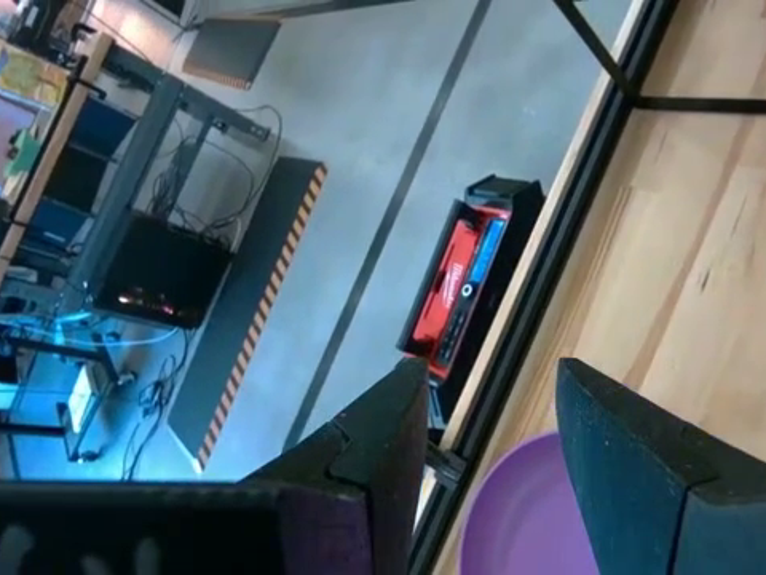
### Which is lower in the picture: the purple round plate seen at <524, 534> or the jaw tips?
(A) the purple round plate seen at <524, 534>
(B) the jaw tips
(A) the purple round plate seen at <524, 534>

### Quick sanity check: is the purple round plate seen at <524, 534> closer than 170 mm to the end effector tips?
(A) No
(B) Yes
(A) No

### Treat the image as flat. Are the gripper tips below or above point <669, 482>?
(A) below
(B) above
(B) above

